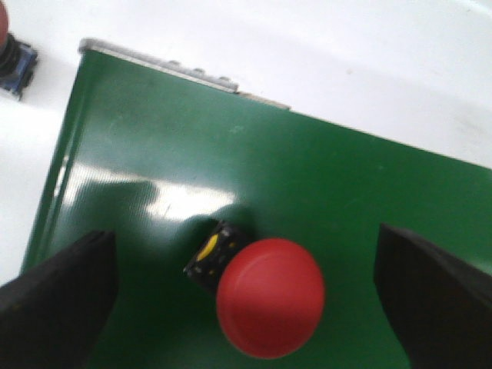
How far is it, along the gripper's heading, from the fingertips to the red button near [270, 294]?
0.8 cm
